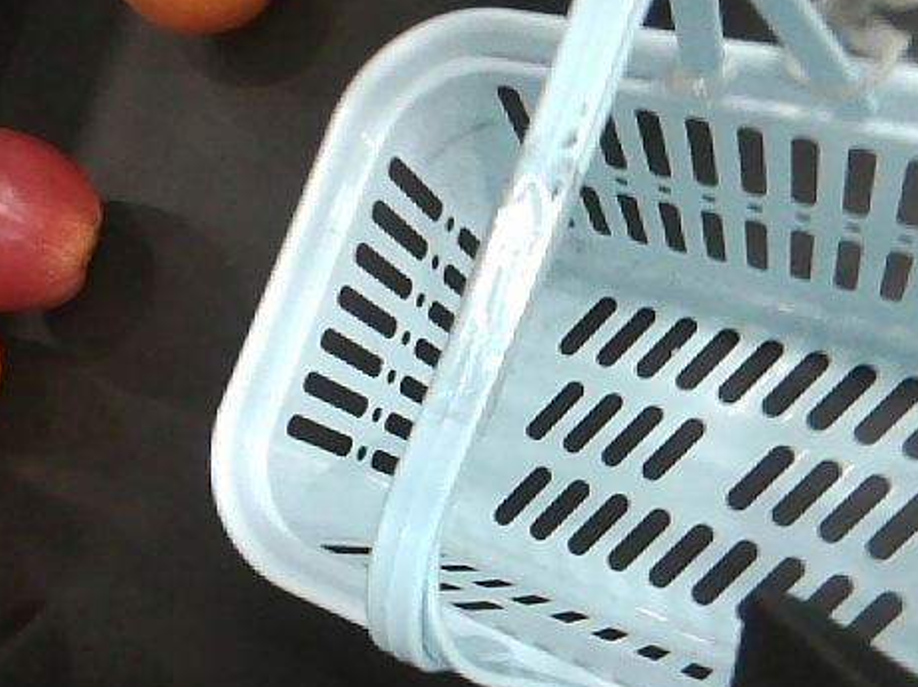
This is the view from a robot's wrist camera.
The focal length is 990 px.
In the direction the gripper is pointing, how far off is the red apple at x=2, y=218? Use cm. 38.0 centimeters.
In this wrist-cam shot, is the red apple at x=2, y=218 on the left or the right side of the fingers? Left.
